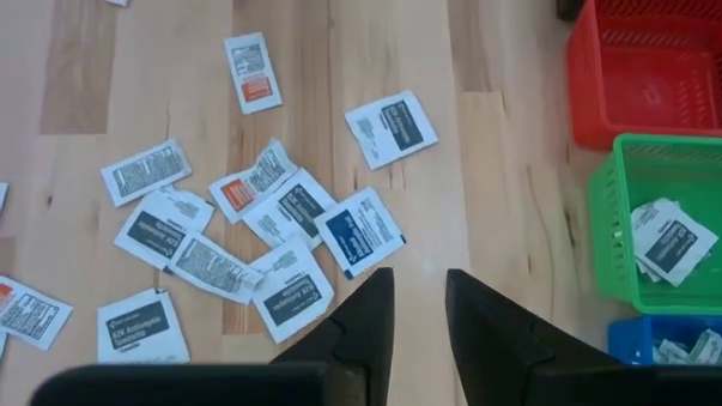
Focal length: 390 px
Would the test x > width / 2 evaluate to true for the green bin located at (703, 173)? Answer: yes
In standard image coordinates, is the x value of the green bin located at (703, 173) less than half the image width? Answer: no
